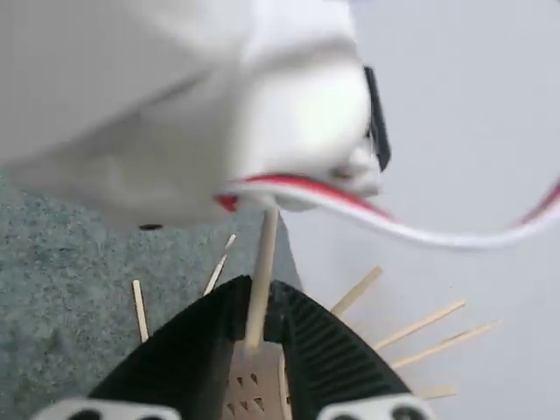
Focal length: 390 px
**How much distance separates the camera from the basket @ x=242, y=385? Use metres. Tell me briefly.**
Along the camera's viewing axis, the basket @ x=242, y=385 is 0.27 metres out.

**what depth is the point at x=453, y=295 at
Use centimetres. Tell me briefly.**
The point at x=453, y=295 lies at roughly 40 centimetres from the camera.

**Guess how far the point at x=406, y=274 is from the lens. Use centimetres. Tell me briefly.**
From the viewpoint of this photo, the point at x=406, y=274 is 43 centimetres away.

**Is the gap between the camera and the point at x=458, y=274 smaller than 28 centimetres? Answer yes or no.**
No

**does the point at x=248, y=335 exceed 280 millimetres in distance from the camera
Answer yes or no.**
No

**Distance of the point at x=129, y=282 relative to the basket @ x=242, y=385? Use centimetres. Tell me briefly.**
The distance from the basket @ x=242, y=385 to the point at x=129, y=282 is 16 centimetres.

